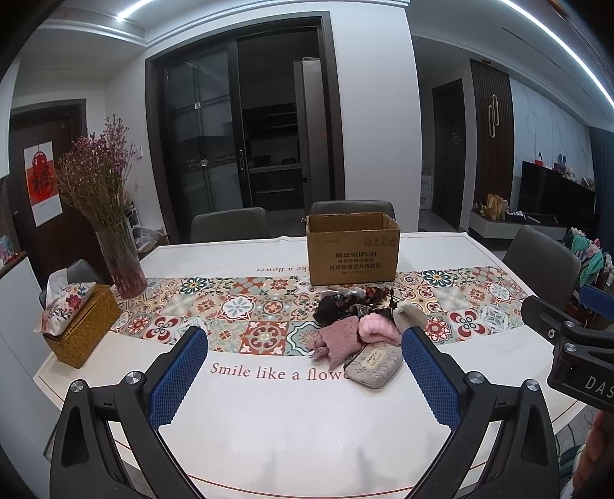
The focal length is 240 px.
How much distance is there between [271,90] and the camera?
9.541 ft

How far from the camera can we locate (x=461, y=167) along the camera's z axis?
241.8 cm

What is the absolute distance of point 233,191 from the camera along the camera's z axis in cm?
179.2

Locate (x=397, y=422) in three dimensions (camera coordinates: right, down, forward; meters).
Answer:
(0.140, 0.243, 0.274)

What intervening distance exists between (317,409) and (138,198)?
2215 millimetres

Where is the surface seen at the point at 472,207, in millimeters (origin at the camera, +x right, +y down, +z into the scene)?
(2033, -652, 2267)

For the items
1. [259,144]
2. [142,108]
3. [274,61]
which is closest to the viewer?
[142,108]

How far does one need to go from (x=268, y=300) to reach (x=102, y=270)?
6.360 ft

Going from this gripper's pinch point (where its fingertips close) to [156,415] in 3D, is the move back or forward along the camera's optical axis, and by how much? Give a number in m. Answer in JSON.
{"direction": "back", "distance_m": 0.071}

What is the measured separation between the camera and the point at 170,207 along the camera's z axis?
1817 mm

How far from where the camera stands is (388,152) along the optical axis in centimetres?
145.7

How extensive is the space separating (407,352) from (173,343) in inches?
20.05

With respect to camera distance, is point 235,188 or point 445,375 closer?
point 445,375

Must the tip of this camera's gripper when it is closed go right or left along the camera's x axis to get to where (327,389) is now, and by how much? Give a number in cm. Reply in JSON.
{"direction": "right", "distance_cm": 3.8}

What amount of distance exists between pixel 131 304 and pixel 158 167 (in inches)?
61.02

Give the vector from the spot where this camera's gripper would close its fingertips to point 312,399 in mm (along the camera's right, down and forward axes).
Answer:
(13, 187, 202)

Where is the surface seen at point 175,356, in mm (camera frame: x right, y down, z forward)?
(-54, 40, 83)

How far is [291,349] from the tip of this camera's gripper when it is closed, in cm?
33.2

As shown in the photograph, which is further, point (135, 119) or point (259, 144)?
point (259, 144)

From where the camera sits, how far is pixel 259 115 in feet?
10.31

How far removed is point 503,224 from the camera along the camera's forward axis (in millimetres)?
1898

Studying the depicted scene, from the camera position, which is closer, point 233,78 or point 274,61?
point 233,78

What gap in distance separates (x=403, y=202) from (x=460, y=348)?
1456 millimetres

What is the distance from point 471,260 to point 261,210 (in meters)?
0.84

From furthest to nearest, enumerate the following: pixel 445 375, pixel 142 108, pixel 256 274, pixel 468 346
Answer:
pixel 142 108 > pixel 256 274 > pixel 468 346 > pixel 445 375

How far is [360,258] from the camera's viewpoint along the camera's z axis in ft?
1.87

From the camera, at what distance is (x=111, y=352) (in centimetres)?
40.3
